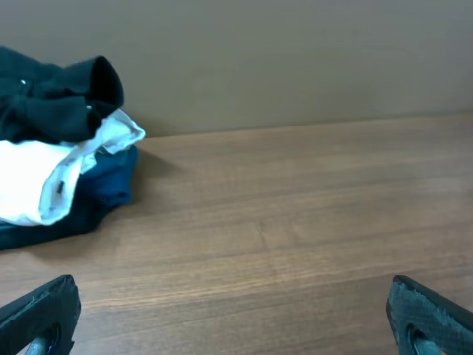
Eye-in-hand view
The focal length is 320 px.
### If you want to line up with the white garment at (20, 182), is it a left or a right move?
Easy: left.

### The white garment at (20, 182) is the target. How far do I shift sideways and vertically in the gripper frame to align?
The gripper should go 20.7 centimetres to the left and 6.6 centimetres down.

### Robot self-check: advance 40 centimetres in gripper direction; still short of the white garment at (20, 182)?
no

